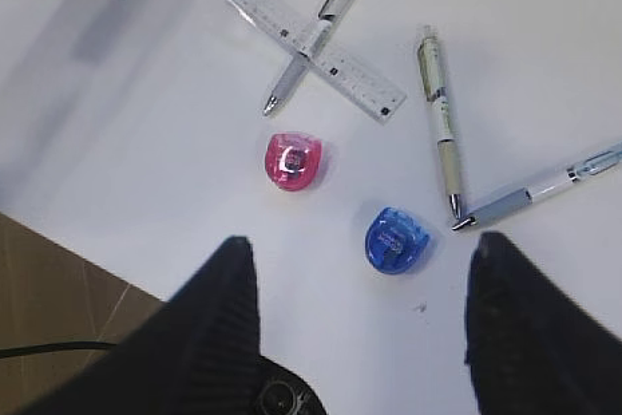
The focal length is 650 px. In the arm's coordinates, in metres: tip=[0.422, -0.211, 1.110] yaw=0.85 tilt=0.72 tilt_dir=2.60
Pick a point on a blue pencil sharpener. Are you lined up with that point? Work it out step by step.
Blue pencil sharpener: at (396, 240)
Spot straight below the gripper: (427, 287)
Offset right in the picture ≈ -0.019 m
Offset up in the picture ≈ 0.030 m
Picture right, in the arm's axes = (cos(yaw), sin(yaw)) = (cos(0.85), sin(0.85)) = (0.660, 0.751)
Picture up, in the arm's axes = (-sin(yaw), cos(yaw)) = (-0.751, 0.660)
Move = offset right · picture right + offset up · picture up = -0.019 · (0.660, 0.751) + 0.030 · (-0.751, 0.660) = (-0.035, 0.006) m
Target = tip + move = (0.422, -0.211) + (-0.035, 0.006) = (0.387, -0.205) m
Distance to move = √((-0.035)² + 0.006²) = 0.036 m
Lined up (within 0.02 m)? 0.036 ≥ 0.02, so no
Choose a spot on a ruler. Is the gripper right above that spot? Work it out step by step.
Ruler: at (262, 10)
Spot straight below the gripper: (427, 287)
Offset right in the picture ≈ -0.120 m
Offset up in the picture ≈ 0.213 m
Picture right, in the arm's axes = (cos(yaw), sin(yaw)) = (cos(0.85), sin(0.85)) = (0.660, 0.751)
Picture up, in the arm's axes = (-sin(yaw), cos(yaw)) = (-0.751, 0.660)
Move = offset right · picture right + offset up · picture up = -0.120 · (0.660, 0.751) + 0.213 · (-0.751, 0.660) = (-0.239, 0.050) m
Target = tip + move = (0.422, -0.211) + (-0.239, 0.050) = (0.183, -0.161) m
Distance to move = √((-0.239)² + 0.050²) = 0.244 m
Lined up (within 0.02 m)? 0.244 ≥ 0.02, so no
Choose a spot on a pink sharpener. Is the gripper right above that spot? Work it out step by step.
Pink sharpener: at (292, 159)
Spot straight below the gripper: (427, 287)
Offset right in the picture ≈ -0.091 m
Offset up in the picture ≈ 0.088 m
Picture right, in the arm's axes = (cos(yaw), sin(yaw)) = (cos(0.85), sin(0.85)) = (0.660, 0.751)
Picture up, in the arm's axes = (-sin(yaw), cos(yaw)) = (-0.751, 0.660)
Move = offset right · picture right + offset up · picture up = -0.091 · (0.660, 0.751) + 0.088 · (-0.751, 0.660) = (-0.126, -0.010) m
Target = tip + move = (0.422, -0.211) + (-0.126, -0.010) = (0.296, -0.221) m
Distance to move = √((-0.126)² + (-0.010)²) = 0.126 m
Lined up (within 0.02 m)? 0.126 ≥ 0.02, so no
